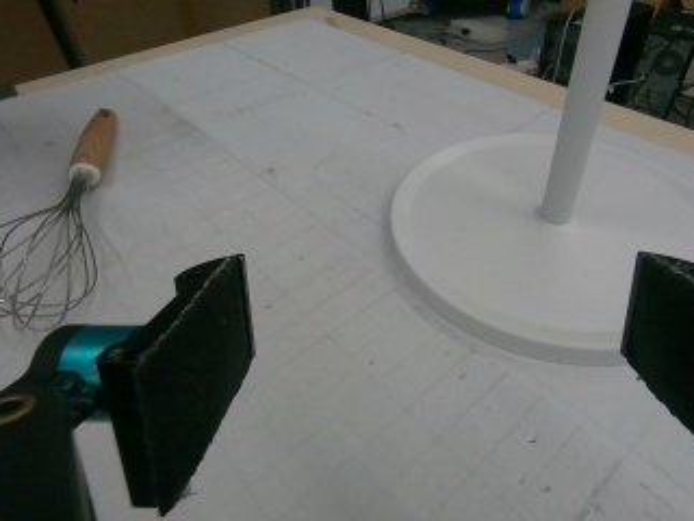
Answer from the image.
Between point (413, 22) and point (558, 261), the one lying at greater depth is point (413, 22).
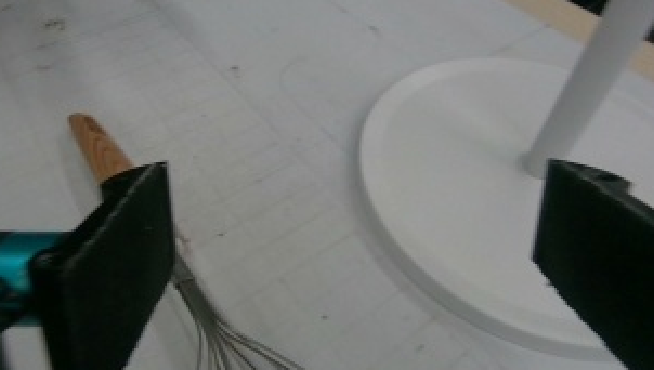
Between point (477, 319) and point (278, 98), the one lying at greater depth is point (278, 98).
